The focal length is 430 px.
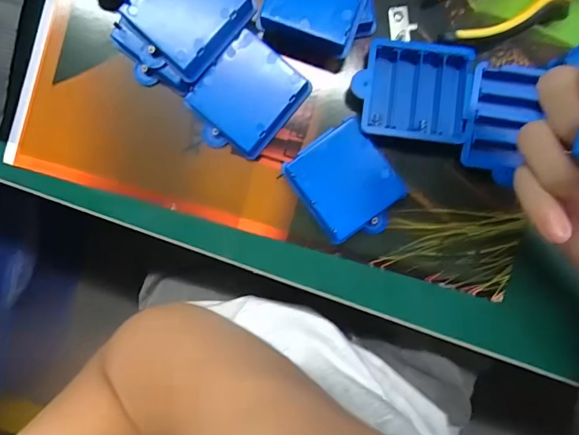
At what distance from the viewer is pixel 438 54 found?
29.2cm

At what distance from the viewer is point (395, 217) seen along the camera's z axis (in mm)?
311

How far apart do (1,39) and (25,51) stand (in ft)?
0.053

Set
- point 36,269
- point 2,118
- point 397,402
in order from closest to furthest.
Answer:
point 2,118 → point 397,402 → point 36,269

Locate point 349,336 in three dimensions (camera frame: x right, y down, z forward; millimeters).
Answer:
(62, 122, 440)

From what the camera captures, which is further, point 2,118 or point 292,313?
point 292,313

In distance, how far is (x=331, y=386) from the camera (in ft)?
1.218

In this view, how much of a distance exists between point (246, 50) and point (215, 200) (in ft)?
0.348

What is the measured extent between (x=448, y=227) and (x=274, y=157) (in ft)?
0.443

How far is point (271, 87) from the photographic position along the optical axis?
0.956 ft

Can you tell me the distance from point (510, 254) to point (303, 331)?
0.639 feet

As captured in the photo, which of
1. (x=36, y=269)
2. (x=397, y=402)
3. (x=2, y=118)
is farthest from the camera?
(x=36, y=269)

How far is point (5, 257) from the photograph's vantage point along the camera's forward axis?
805 millimetres

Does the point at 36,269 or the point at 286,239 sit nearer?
the point at 286,239

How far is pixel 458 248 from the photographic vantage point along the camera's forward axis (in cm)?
31.2

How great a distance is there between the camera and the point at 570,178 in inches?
8.03

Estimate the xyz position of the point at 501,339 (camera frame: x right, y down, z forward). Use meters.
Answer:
(0.156, 0.090, 0.316)

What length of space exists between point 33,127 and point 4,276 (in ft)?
2.110

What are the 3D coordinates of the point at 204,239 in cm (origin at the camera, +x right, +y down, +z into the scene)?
(-6.2, 1.6, 31.3)

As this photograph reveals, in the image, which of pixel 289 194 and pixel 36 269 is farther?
pixel 36 269

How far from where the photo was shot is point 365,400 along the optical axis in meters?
0.354

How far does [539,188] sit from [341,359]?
244mm

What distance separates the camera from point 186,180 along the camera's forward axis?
312 millimetres
